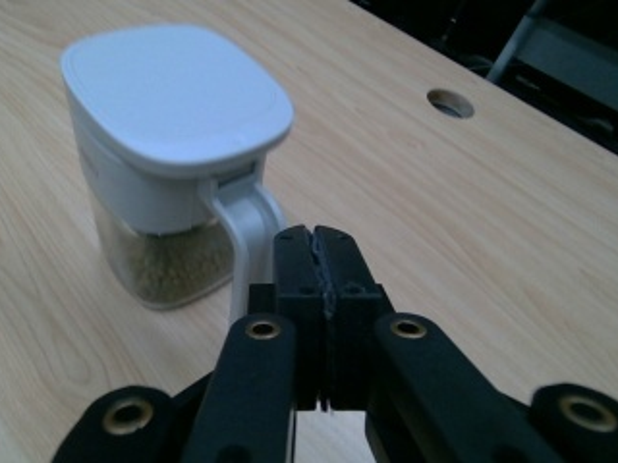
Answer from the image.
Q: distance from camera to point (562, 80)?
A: 174.7 cm or so.
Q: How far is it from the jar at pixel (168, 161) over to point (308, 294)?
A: ~7.2 cm
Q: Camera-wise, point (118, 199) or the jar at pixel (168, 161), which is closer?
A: Looks like the jar at pixel (168, 161).
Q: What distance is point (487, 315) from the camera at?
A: 27.5 cm or so.
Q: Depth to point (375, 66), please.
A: 45.5 cm or so.
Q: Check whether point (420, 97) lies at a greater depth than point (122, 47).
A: Yes
